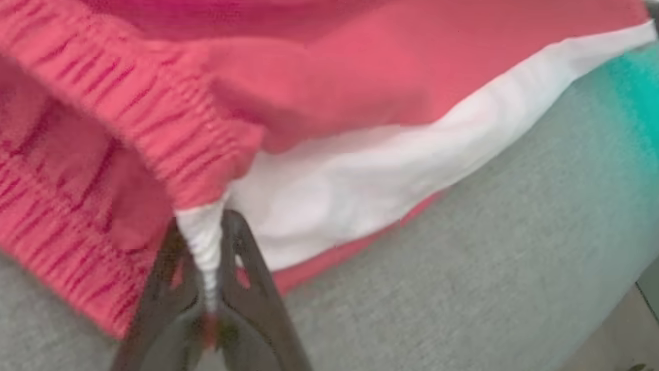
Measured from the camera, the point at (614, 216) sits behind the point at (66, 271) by 6.6in.
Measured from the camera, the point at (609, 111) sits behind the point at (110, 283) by 6.8in.
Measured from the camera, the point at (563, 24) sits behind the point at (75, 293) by 4.8in.
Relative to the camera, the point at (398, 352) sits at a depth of 6.3in.
